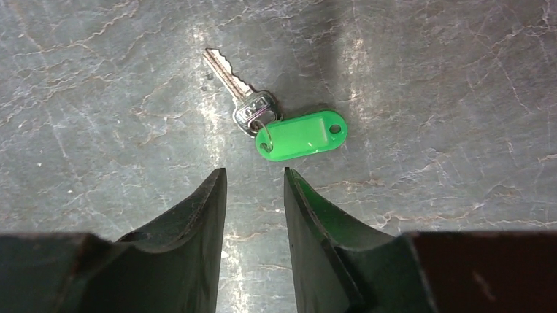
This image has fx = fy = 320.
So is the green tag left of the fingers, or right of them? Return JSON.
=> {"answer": "right"}
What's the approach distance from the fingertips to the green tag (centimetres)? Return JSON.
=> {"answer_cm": 2.7}
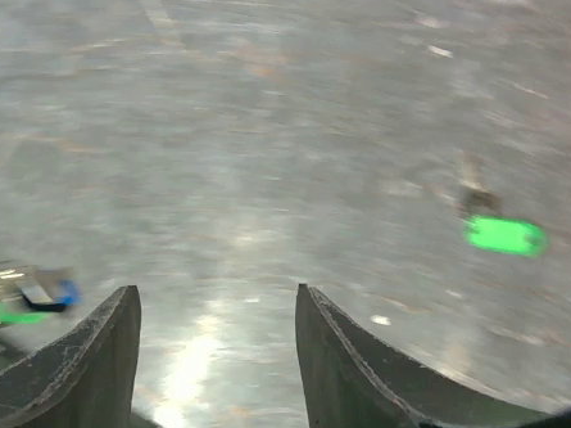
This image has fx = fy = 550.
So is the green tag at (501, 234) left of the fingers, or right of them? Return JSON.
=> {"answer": "right"}
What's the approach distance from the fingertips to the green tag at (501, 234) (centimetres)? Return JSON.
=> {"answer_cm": 16.2}
